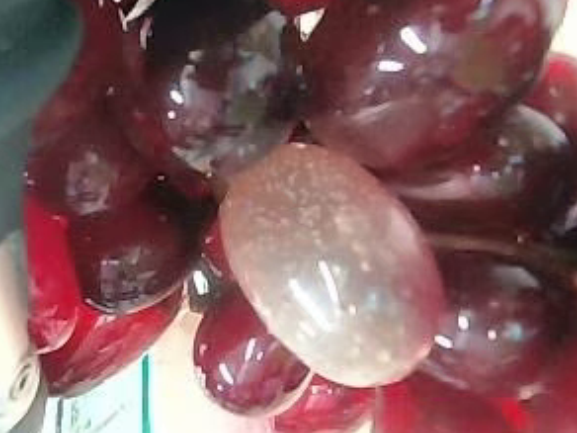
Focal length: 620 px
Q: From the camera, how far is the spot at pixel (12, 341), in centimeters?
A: 7
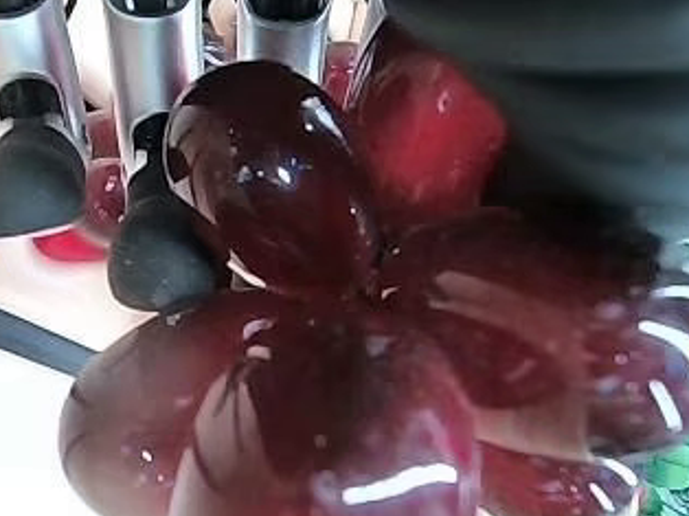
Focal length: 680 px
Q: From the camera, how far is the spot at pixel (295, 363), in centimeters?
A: 7
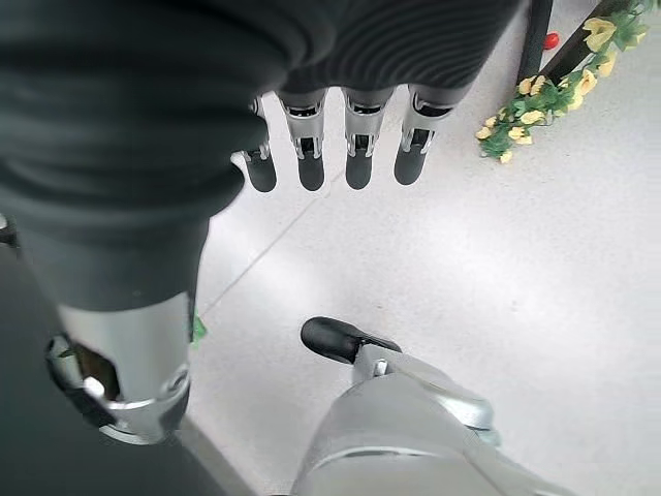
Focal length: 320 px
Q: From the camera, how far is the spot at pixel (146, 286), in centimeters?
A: 6
